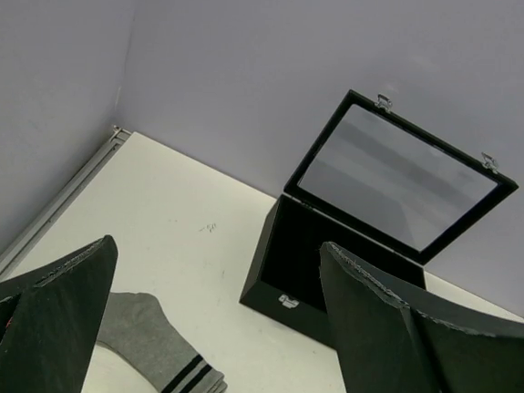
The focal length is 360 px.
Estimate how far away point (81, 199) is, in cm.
64.4
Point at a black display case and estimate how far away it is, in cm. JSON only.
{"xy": [381, 189], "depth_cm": 72.1}
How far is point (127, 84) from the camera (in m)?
0.761
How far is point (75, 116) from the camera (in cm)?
61.0
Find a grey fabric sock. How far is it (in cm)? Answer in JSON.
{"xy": [136, 330], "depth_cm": 52.1}
